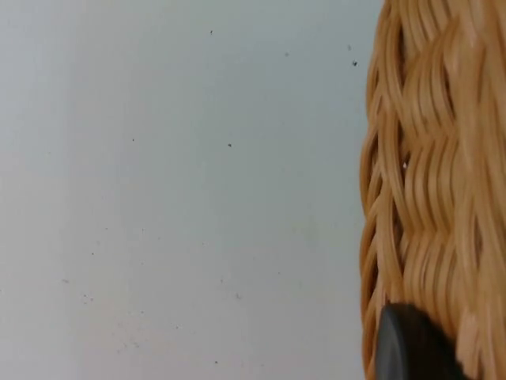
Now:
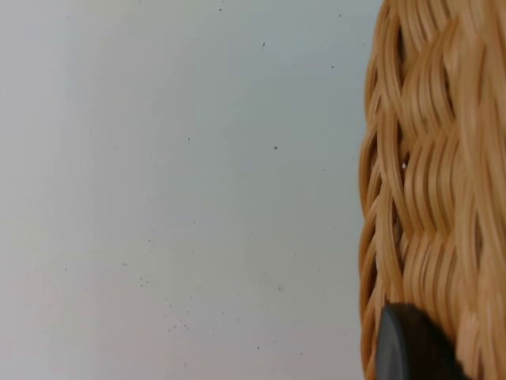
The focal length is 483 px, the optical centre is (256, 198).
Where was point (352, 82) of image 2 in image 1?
[308, 69]
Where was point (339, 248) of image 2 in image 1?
[305, 249]
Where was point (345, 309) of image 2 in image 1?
[315, 314]
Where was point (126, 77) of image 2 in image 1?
[57, 75]
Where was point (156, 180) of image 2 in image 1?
[97, 188]
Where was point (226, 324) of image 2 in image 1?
[185, 342]
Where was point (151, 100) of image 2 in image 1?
[86, 98]
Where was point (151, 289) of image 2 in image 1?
[98, 310]
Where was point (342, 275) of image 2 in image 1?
[310, 277]
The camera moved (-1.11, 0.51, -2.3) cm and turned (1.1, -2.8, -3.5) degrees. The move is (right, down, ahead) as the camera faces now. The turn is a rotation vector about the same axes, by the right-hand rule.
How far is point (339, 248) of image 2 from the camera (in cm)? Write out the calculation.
Same point in image 1: (305, 249)
Lens distortion: small
Corrected for the turn = (305, 249) rotated by (-1.1, 2.8, 3.5) degrees = (326, 262)
Parallax in y = 262 − 248 = 14 px
Pixels from centre = 262 − 198 = 64 px
Depth = (focal length × move down − pixels from centre × move ahead) ÷ parallax = (483 × 0.51 − 64 × (-2.3)) ÷ 14 = (246.33 − (-147.2)) ÷ 14 = 393.53 ÷ 14 = 28.1 cm
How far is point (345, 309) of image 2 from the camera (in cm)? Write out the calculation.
Same point in image 1: (315, 314)
Lens distortion: small
Corrected for the turn = (315, 314) rotated by (-1.1, 2.8, 3.5) degrees = (332, 329)
Parallax in y = 329 − 309 = 20 px
Pixels from centre = 329 − 198 = 131 px
Depth = (focal length × move down − pixels from centre × move ahead) ÷ parallax = (483 × 0.51 − 131 × (-2.3)) ÷ 20 = (246.33 − (-301.3)) ÷ 20 = 547.63 ÷ 20 = 27.4 cm
